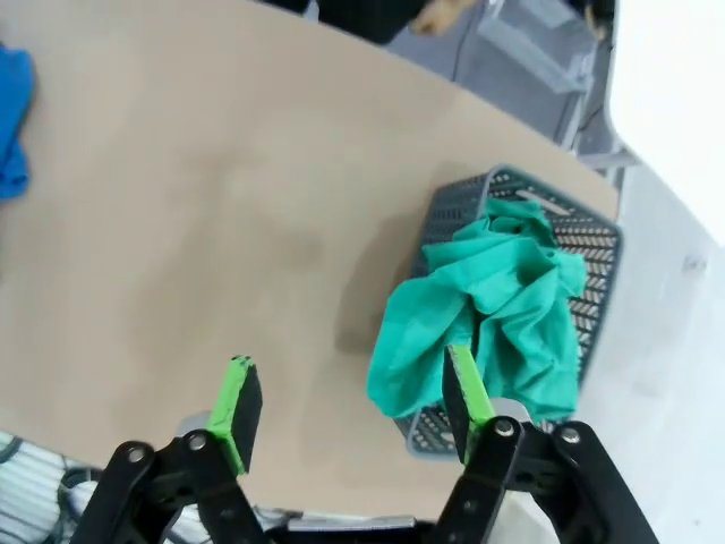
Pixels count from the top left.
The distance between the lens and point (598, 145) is 1673 mm.
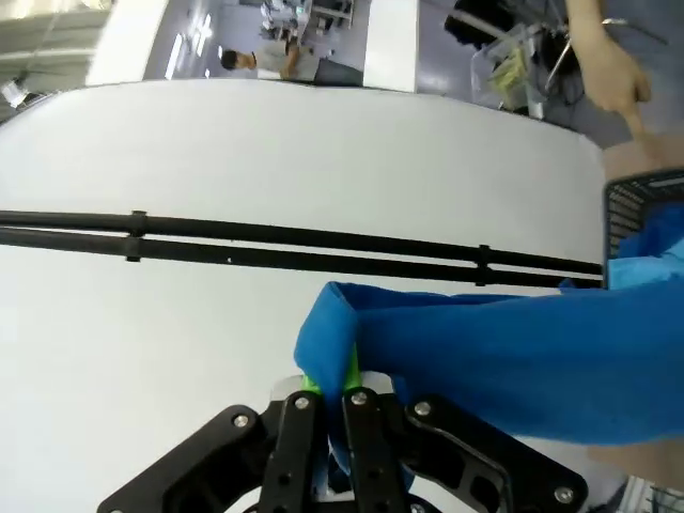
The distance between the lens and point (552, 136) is 1421 mm.
